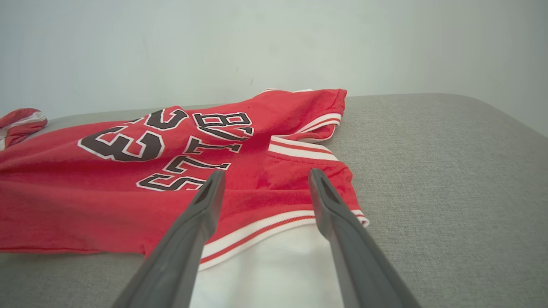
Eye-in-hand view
(1) If I drew a straight line from the point at [253, 92] to the point at [437, 49], how long would it be (centimetres)?
Solution: 45.8 cm
(2) Work out how far the point at [437, 49] is from the camera's viewpoint. In centimetres, please.
Solution: 47.6 cm
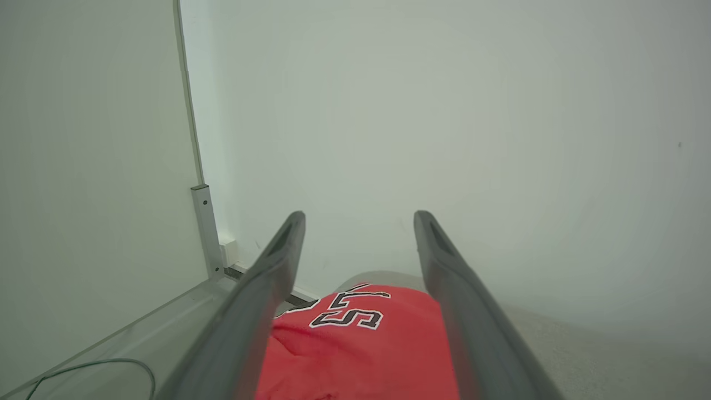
(3) If I drew a straight line from the garment at [361, 344] to the grey metal frame post at [203, 227], how long would it be (centimetres)?
Solution: 68.8 cm
(4) Work out how far the grey metal frame post at [203, 227] is from the camera's viewpoint. In centimetres, please.
Solution: 76.6 cm
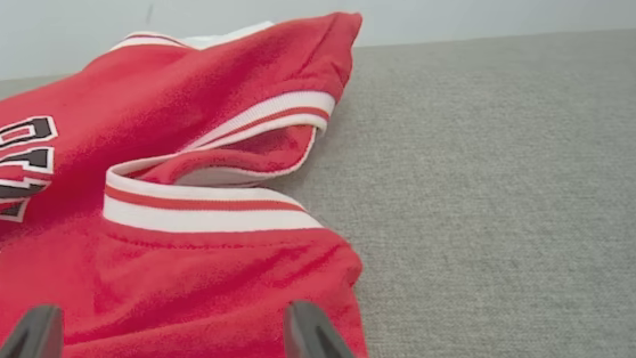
(5) If I drew a straight line from the point at [531, 153] to the point at [461, 110], how long would it be (centimetres)?
Solution: 5.0 cm
(6) Work out how far the point at [435, 192] is from the camera's viewpoint. In centimetres, please.
Solution: 24.1 cm
